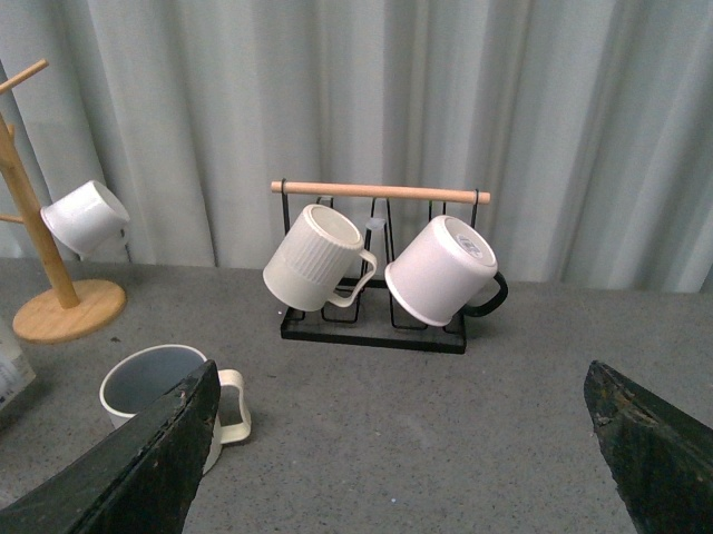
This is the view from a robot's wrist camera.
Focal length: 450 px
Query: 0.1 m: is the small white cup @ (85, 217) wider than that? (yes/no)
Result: no
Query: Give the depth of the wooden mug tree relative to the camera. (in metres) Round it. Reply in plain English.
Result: Relative to the camera, the wooden mug tree sits at a depth of 0.59 m.
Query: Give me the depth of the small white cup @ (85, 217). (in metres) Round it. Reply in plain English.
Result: Relative to the camera, the small white cup @ (85, 217) sits at a depth of 0.52 m.
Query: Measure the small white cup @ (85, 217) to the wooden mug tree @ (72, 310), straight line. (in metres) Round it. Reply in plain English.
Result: The 3D distance between the small white cup @ (85, 217) and the wooden mug tree @ (72, 310) comes to 0.15 m.
